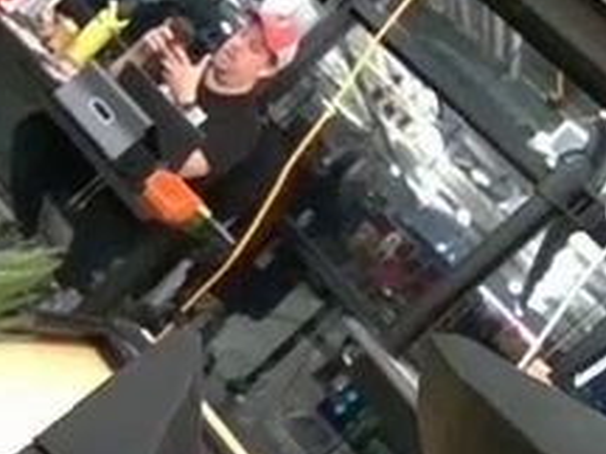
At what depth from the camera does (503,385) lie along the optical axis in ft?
0.286

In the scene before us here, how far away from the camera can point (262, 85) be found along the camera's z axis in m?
2.726

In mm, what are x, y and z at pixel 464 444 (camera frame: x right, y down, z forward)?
(15, 21, 89)

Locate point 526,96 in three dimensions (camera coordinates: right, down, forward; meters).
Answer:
(0.608, -0.363, 2.581)

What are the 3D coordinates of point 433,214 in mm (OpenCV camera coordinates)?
(372, -38, 2713)

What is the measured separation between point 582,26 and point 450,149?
19.64 inches

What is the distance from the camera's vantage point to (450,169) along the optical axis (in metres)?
2.706

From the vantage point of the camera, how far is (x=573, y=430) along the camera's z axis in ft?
0.253

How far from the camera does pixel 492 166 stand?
2.684 meters

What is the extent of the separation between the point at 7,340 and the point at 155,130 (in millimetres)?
1772

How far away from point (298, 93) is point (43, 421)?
2.244 meters

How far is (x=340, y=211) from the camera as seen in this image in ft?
9.047

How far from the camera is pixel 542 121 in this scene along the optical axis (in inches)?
101.08

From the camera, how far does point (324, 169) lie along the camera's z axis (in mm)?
2766

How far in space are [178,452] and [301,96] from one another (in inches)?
107.78

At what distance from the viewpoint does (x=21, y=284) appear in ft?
1.442
